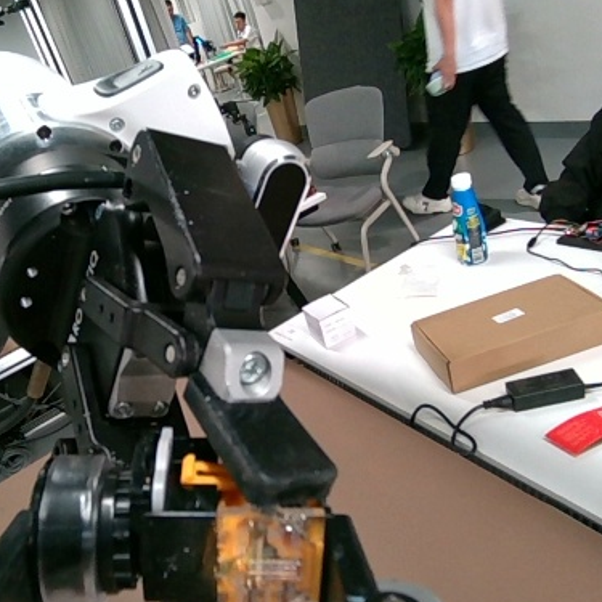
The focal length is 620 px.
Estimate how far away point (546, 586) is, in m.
0.710
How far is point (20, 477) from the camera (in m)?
1.252
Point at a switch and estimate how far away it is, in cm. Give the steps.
Pixel: (267, 564)
Edge pixels: (215, 564), (321, 564)
Size in pixels = 321 - 215 = 106 px
Physical size: about 2.3 cm
Distance from the camera = focal length * physical size / size in pixels = 620 * 2.3 / 106 = 13.5 cm
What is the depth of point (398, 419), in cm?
107.0
